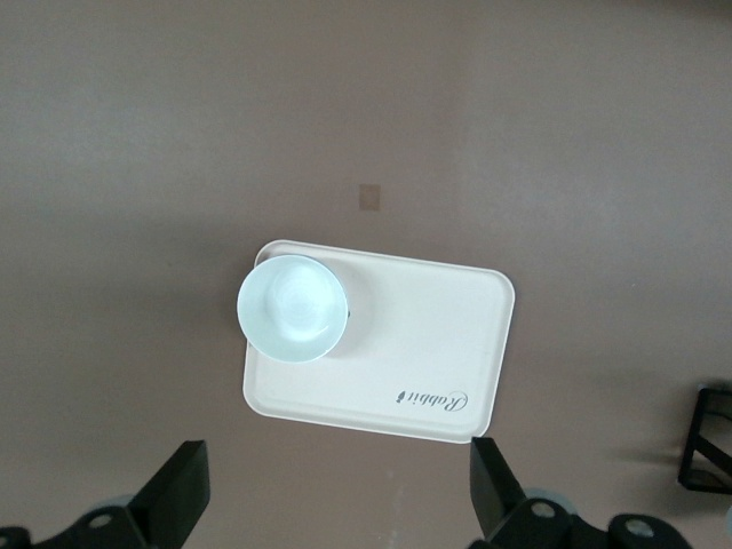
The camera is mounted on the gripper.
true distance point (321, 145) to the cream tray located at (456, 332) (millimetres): 270
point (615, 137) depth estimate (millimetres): 496
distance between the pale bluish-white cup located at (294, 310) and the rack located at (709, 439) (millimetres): 540
